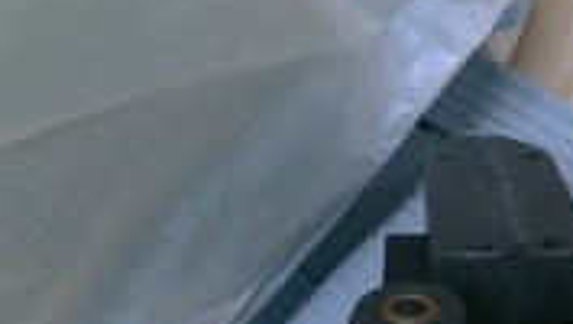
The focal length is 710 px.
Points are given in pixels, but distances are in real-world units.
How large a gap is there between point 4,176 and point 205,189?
2.4 cm

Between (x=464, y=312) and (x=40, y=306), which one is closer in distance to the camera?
(x=464, y=312)

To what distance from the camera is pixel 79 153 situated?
78 mm

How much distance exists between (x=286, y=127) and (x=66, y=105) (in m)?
0.030

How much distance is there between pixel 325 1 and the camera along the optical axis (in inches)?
3.45

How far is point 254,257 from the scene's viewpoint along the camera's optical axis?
105mm

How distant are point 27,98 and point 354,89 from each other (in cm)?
4.4

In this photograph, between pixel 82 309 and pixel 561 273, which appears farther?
pixel 82 309

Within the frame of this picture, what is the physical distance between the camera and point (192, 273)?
0.331 feet

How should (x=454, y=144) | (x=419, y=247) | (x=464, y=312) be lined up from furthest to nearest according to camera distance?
(x=454, y=144) > (x=419, y=247) > (x=464, y=312)

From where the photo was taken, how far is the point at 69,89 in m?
0.072

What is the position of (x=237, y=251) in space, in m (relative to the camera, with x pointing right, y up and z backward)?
(-0.006, -0.013, -0.103)

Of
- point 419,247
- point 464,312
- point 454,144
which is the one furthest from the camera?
point 454,144

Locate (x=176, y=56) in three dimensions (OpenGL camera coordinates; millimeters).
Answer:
(-11, 11, -77)

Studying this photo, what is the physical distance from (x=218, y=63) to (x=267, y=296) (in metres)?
0.044

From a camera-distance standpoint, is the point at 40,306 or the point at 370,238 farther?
the point at 370,238

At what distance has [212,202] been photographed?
94 mm

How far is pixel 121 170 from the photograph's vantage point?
3.25 inches

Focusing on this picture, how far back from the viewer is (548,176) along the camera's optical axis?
8.2 cm

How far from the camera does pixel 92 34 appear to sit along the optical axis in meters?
0.069

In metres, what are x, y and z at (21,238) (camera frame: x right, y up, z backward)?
(-0.028, -0.008, -0.082)

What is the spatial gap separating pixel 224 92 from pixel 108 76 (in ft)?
0.049
